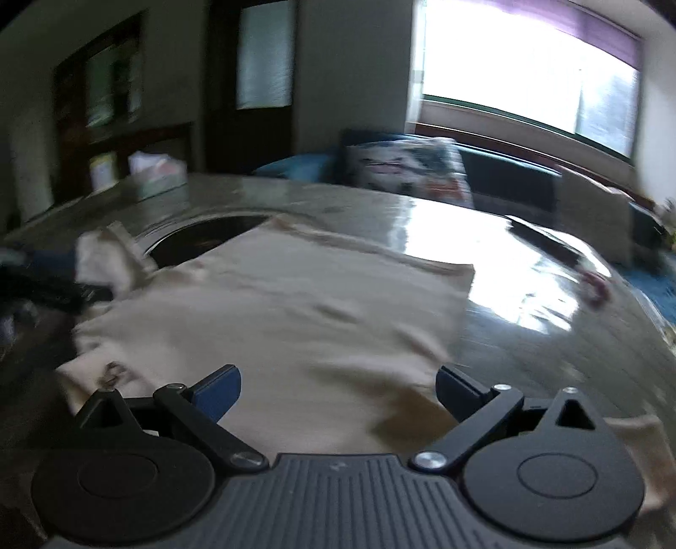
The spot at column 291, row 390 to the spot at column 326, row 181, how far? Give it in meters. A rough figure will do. approximately 1.64m
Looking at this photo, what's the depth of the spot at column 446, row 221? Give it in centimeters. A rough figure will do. approximately 50cm
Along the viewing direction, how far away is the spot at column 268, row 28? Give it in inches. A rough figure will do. approximately 73in
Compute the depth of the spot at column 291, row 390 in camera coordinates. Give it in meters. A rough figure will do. approximately 0.19m
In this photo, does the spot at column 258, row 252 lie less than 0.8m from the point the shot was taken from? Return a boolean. true
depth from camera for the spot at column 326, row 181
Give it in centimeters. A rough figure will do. approximately 168cm
